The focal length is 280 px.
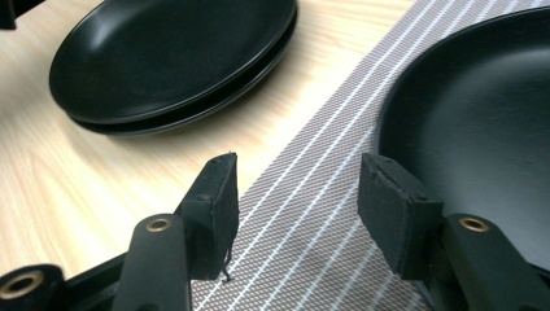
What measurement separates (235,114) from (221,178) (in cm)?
13.5

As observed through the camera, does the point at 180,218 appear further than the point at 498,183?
No

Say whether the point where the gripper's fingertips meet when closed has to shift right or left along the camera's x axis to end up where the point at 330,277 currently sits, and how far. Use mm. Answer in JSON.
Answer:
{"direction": "right", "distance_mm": 18}

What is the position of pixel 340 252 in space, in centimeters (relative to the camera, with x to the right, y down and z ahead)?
(3.3, 4.9, 14.2)

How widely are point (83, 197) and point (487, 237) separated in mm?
230

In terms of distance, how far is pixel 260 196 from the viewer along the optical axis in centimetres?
16.9

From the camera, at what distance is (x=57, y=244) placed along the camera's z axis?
18.4cm

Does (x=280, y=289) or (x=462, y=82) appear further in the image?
(x=462, y=82)

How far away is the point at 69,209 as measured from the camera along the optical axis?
19.8 centimetres

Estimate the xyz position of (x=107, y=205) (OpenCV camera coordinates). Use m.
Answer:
(-0.115, 0.034, 0.192)

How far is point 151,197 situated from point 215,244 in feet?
0.441

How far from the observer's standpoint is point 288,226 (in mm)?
155

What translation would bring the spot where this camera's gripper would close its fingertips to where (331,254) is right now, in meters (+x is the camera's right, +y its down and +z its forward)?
(0.020, 0.044, 0.030)

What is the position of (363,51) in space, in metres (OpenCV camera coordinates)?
(0.068, -0.080, 0.215)

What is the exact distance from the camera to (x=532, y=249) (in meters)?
0.120

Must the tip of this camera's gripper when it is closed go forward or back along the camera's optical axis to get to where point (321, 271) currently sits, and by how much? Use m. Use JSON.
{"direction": "forward", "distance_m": 0.027}

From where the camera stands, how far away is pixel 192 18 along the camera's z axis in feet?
0.888

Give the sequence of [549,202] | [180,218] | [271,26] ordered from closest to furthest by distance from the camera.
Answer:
[180,218] < [549,202] < [271,26]

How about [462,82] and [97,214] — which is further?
[97,214]

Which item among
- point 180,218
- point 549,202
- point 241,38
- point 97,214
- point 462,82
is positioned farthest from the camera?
point 241,38

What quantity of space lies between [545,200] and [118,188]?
9.64 inches

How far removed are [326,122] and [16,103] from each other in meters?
0.319

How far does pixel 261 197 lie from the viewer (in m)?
0.169

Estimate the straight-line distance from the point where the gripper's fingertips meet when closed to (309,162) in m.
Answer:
0.063

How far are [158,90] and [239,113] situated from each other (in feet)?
0.241

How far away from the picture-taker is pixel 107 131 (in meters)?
0.189

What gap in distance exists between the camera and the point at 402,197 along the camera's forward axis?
0.231 feet
